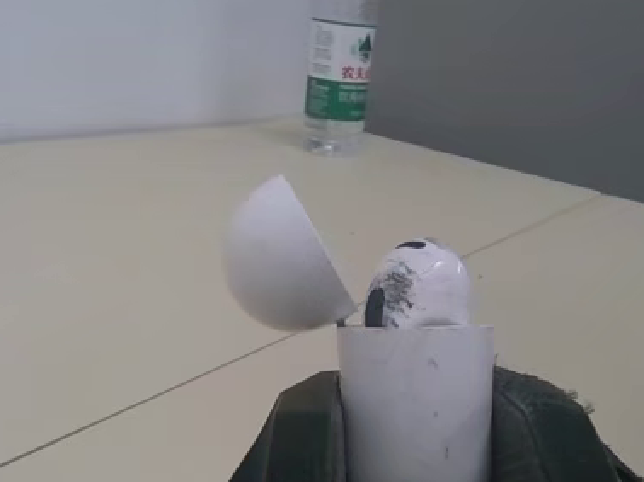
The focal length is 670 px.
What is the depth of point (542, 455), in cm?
7.0
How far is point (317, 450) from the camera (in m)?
0.07
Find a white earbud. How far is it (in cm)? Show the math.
Location: (419, 286)
Opposite edges: (372, 283), (469, 283)
Size in pixels = 469 - 372 = 97 px
True size ≈ 1.2 cm
Distance = focal length × true size / size in pixels = 670 × 1.2 / 97 = 8.3 cm
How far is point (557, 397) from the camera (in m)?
0.08
